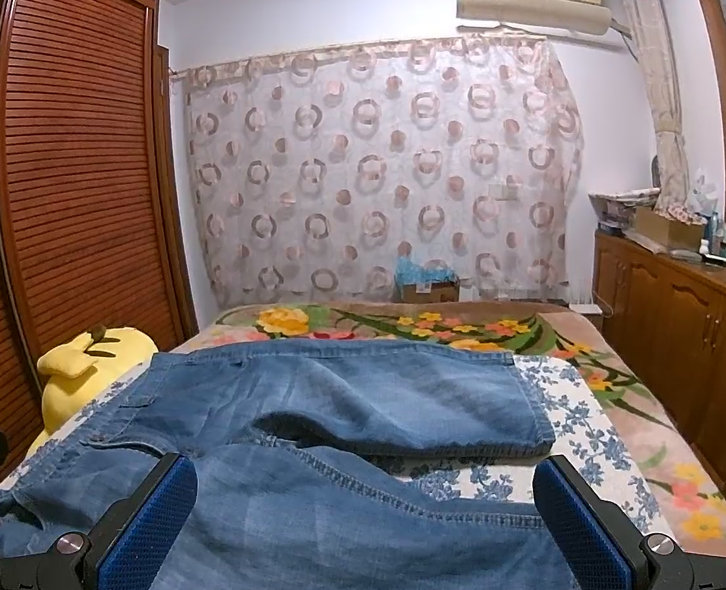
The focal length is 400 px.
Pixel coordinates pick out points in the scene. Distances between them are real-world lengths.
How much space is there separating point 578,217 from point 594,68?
92.1cm

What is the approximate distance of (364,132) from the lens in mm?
2097

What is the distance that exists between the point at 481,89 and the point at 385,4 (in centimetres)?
75.1

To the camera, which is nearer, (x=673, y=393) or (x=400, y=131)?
(x=673, y=393)

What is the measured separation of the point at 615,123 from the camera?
185.1 centimetres

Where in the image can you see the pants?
[353,549]

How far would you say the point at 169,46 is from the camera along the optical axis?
2080 mm

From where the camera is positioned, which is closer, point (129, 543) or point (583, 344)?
point (129, 543)

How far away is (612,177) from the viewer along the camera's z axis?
6.292ft

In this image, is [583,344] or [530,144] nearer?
[583,344]

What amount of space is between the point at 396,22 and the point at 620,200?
153.2 centimetres

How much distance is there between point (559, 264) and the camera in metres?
2.02

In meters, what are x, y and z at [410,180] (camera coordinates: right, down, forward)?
(0.252, -0.617, 2.120)

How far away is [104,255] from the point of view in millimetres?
1100

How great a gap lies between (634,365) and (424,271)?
1169 mm

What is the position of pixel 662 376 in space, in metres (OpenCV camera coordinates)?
(1.258, 0.296, 1.347)

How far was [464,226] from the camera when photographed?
2118 millimetres

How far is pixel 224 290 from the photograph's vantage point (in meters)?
2.39
